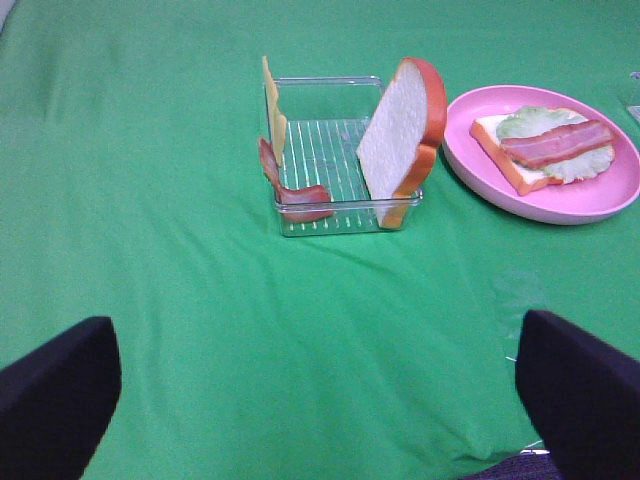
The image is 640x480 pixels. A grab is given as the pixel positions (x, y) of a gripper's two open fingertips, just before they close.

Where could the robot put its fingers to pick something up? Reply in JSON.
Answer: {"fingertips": [[330, 174], [344, 241]]}

